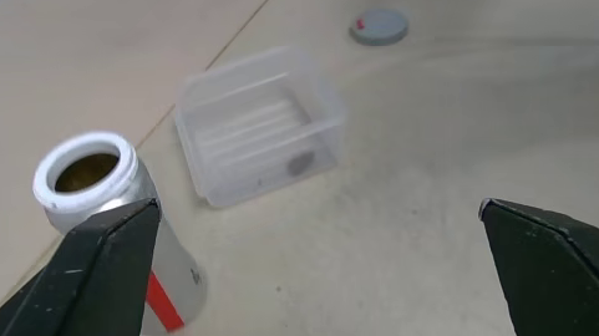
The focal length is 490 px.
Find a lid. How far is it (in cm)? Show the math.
Pixel: (377, 26)
Endpoints: (350, 27), (407, 27)
Size in the image = 407 - 350 = 57 px
Real size: about 4.7 cm
Distance = focal length * real size / size in the image = 490 * 4.7 / 57 = 40.4 cm
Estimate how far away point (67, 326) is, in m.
0.062
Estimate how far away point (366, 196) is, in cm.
30.0
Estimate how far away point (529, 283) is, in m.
0.086
